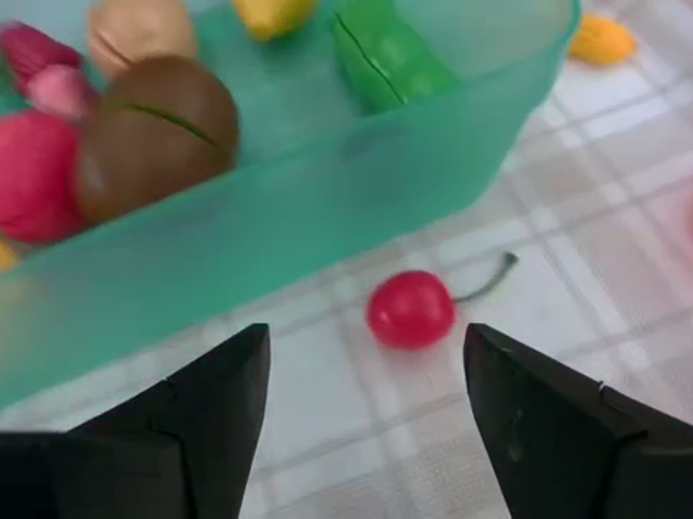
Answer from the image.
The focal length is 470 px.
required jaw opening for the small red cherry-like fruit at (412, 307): 2.5 centimeters
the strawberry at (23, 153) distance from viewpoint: 15.4 centimeters
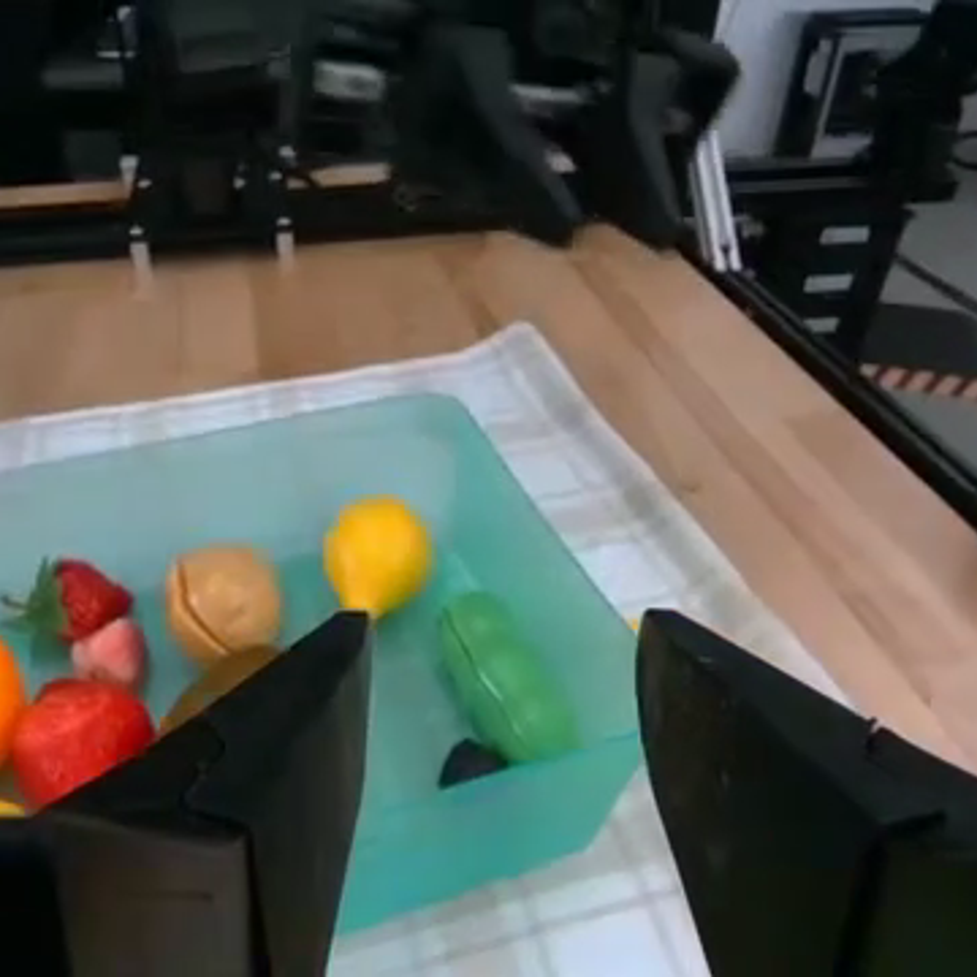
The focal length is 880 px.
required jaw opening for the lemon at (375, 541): 4.2 centimeters
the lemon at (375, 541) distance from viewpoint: 34.2 centimeters
